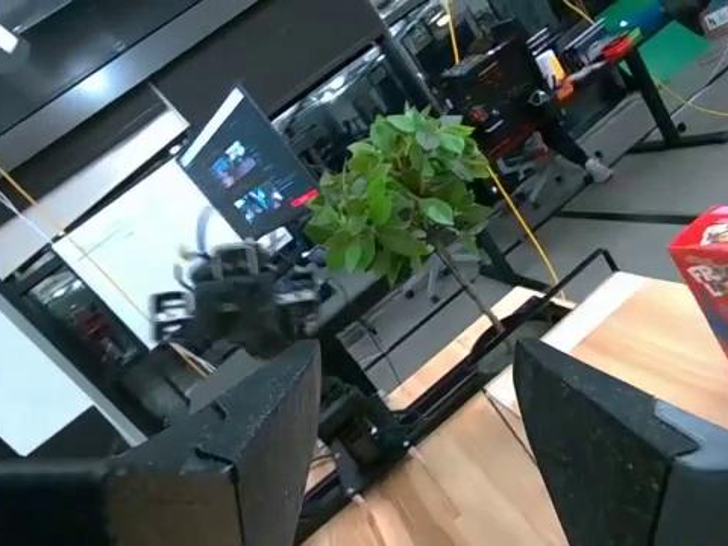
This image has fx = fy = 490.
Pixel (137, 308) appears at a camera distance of 3.40 m.
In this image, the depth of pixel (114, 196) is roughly 3.35 m.
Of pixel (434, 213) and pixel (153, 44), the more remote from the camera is pixel (153, 44).
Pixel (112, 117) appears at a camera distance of 3.31 m.
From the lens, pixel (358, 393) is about 0.74 m away.
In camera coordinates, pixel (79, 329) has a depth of 3.47 m.
